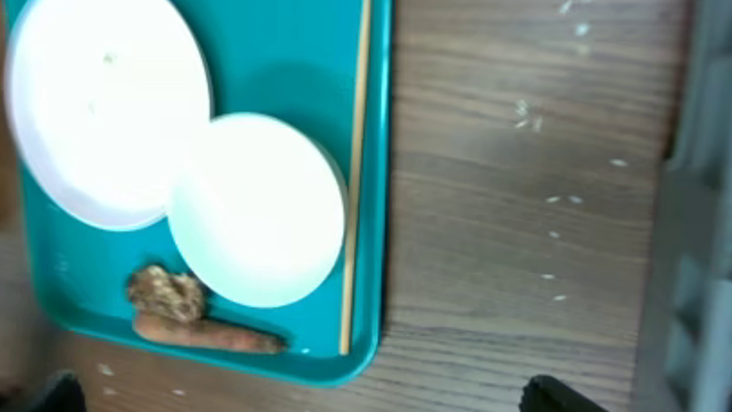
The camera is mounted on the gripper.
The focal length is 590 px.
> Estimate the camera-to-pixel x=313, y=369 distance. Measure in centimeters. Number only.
40
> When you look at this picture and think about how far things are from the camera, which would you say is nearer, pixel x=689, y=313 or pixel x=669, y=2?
pixel x=689, y=313
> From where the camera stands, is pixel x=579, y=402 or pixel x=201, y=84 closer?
pixel x=579, y=402
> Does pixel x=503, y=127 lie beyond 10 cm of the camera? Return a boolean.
true
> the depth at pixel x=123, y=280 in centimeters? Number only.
45
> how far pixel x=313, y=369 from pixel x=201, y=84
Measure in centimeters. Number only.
21
